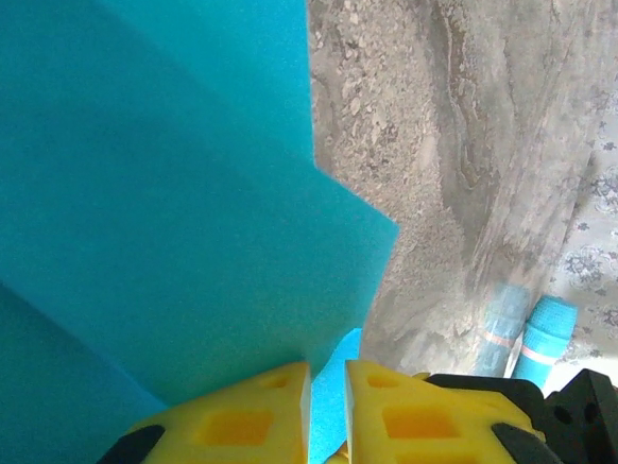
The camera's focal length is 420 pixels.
Weighing the surface at column 380, row 184 against the teal bar at column 527, row 332 for camera distance, the nearer is the surface at column 380, row 184.
Looking through the camera, the surface at column 436, row 40 is about 12.1 cm away.
The depth of the surface at column 530, row 404 is 13.7 cm.
Seen from the camera, the surface at column 170, row 378 lies at a depth of 6.9 cm.
